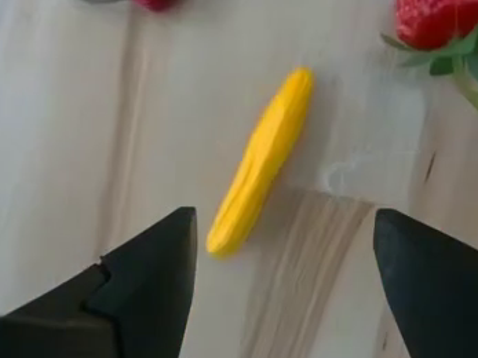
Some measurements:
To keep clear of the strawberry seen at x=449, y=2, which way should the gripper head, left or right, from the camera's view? Left.
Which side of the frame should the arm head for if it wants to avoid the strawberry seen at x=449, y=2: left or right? Left.
